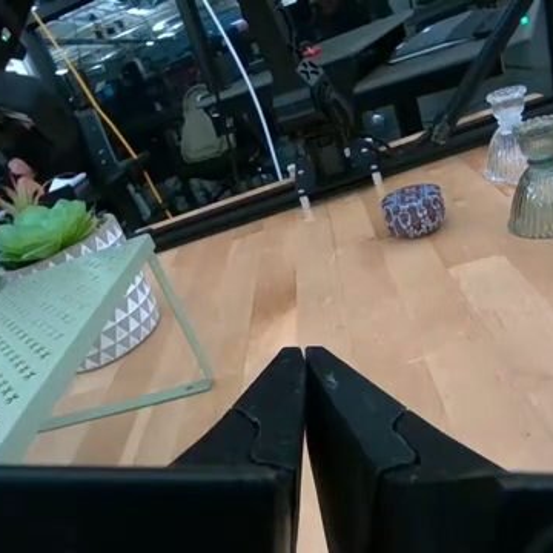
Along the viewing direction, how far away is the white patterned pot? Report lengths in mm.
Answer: around 530 millimetres
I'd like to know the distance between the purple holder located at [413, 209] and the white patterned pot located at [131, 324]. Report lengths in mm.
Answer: around 318 millimetres
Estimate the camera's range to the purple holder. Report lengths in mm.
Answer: around 507 millimetres
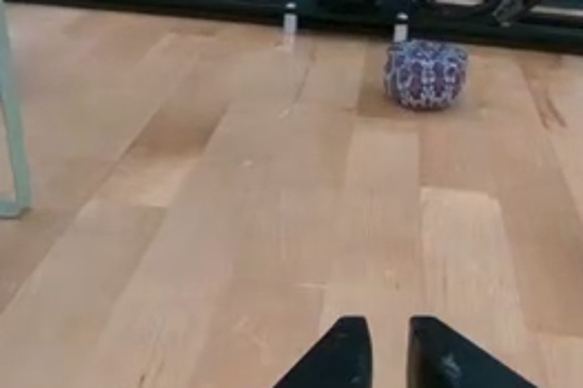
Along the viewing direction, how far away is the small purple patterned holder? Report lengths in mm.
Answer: around 522 millimetres
